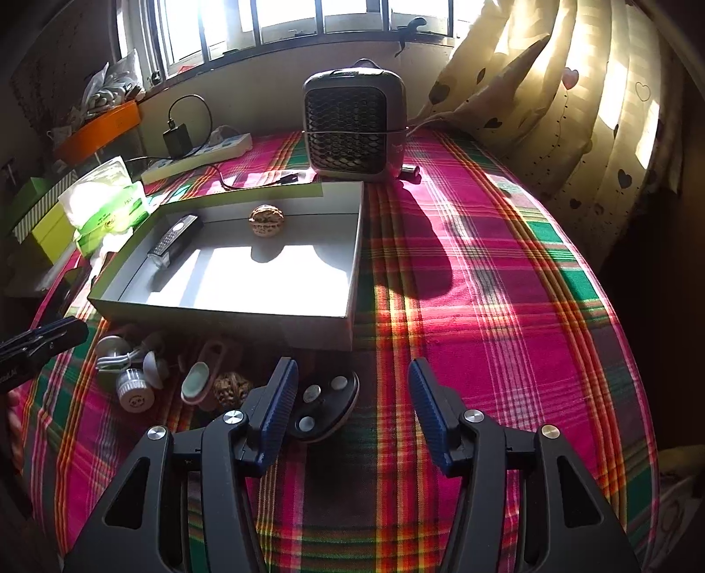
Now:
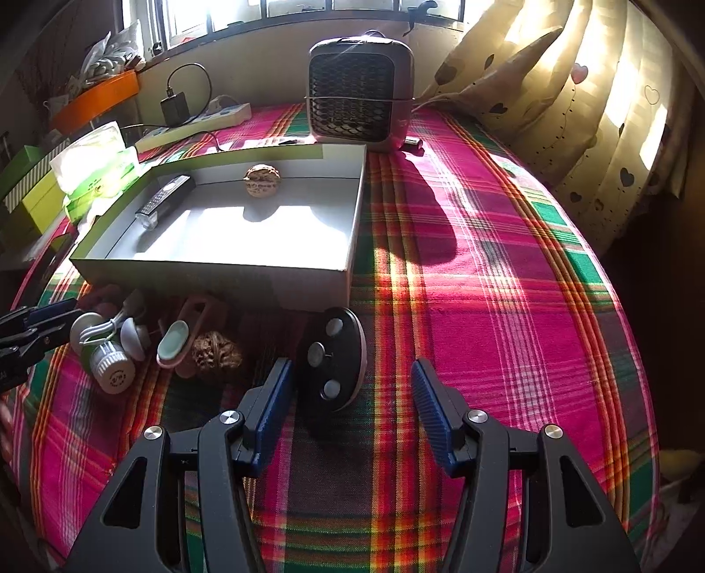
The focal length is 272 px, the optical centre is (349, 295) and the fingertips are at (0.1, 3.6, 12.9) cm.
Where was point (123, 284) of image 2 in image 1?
[140, 324]
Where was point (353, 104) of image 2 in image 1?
[349, 138]
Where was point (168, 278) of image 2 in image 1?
[184, 321]
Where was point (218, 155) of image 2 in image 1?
[223, 195]
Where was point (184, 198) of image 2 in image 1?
[193, 236]
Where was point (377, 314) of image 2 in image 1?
[378, 350]
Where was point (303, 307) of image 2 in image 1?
[311, 346]
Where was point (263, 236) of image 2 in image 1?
[270, 278]
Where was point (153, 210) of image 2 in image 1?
[164, 250]
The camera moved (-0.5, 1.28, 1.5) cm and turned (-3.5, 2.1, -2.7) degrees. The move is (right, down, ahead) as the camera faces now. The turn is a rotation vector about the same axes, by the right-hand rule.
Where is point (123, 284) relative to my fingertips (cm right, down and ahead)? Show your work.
Match in image 1: (140, 324)
Lens distortion: too large to triangulate
Estimated depth ≈ 15.1 cm
Right of the camera ≈ -17.0 cm
Down from the camera ≈ -0.8 cm
From the fingertips = (right, down, depth) - fingertips = (-17.0, -0.8, 15.1) - (0.1, 3.6, 12.9) = (-17.1, -4.4, 2.2) cm
If I closed now, would that point be between the fingertips? no
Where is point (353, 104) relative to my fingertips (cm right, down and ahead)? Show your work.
Match in image 1: (349, 138)
Lens distortion: too large to triangulate
Estimated depth ≈ 22.4 cm
Right of the camera ≈ 0.3 cm
Down from the camera ≈ -19.2 cm
From the fingertips = (right, down, depth) - fingertips = (0.3, -19.2, 22.4) - (0.1, 3.6, 12.9) = (0.2, -22.8, 9.5) cm
If I closed now, would that point be between the fingertips? no
